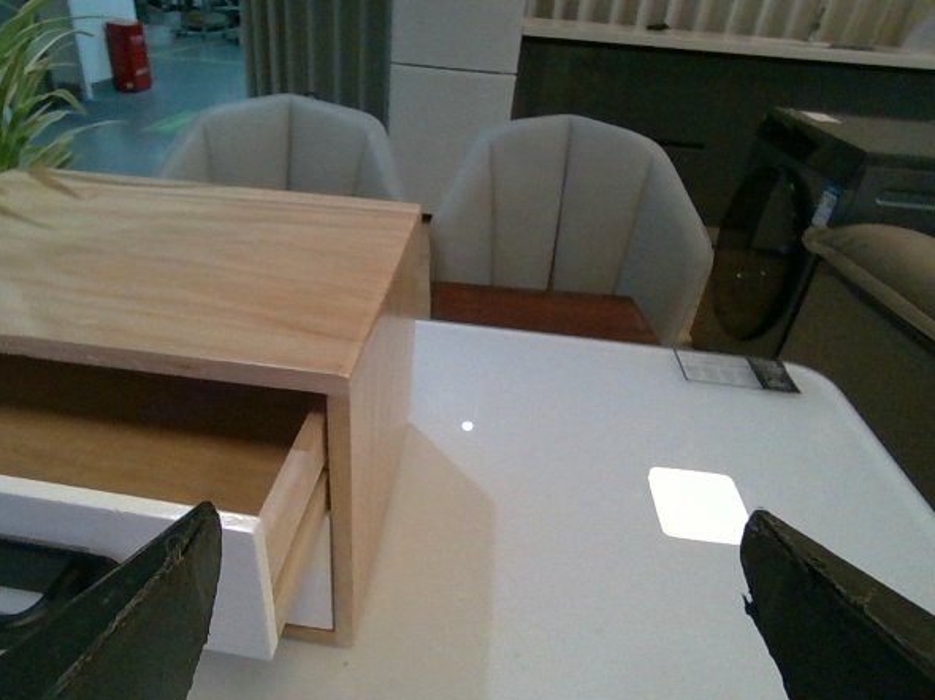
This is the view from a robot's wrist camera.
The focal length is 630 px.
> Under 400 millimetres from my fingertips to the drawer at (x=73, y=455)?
yes
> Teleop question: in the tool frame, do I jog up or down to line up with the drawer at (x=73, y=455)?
down
